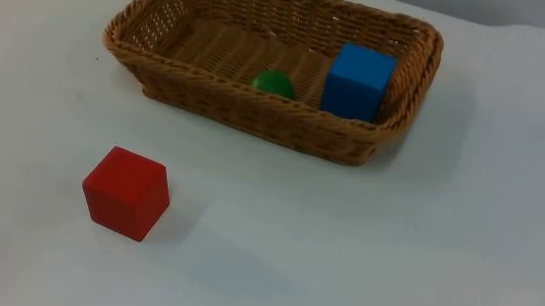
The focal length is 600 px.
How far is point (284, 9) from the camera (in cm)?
63.2
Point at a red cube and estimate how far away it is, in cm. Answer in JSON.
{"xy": [125, 192], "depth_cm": 45.2}
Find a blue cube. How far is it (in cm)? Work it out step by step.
Location: (358, 79)
Endpoints: (329, 72), (384, 93)
Size in the image = √((384 - 329)² + (93 - 72)²) = 59 px
Real size ≈ 5.1 cm
Depth = focal length · real size / size in the image = 600 · 5.1 / 59 = 51.9 cm
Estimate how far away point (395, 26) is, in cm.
59.6
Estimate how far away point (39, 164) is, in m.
0.539
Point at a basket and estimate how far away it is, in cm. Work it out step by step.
Location: (242, 109)
Endpoints: (121, 11), (421, 104)
Size in the image = √((421 - 121)² + (104 - 11)²) = 314 px
Real size ≈ 29.6 cm
Depth = focal length · real size / size in the image = 600 · 29.6 / 314 = 56.6 cm
